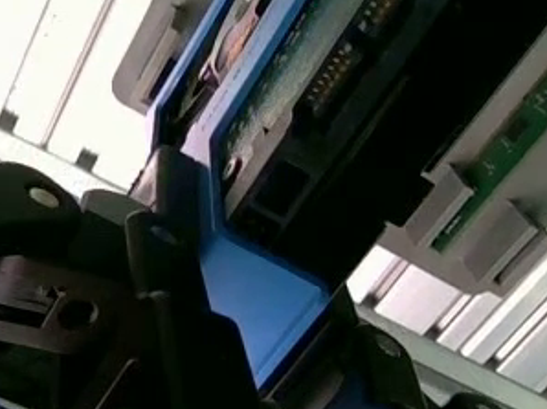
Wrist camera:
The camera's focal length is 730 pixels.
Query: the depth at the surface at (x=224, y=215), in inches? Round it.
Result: 5in.
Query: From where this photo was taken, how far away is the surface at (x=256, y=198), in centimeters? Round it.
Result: 13cm.
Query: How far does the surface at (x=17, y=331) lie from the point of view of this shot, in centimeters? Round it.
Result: 10cm.
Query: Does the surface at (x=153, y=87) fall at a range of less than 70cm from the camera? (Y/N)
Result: Y.
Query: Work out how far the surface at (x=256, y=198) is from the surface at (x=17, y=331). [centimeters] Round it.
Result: 5cm.
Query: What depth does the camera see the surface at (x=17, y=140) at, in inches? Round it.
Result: 13in.
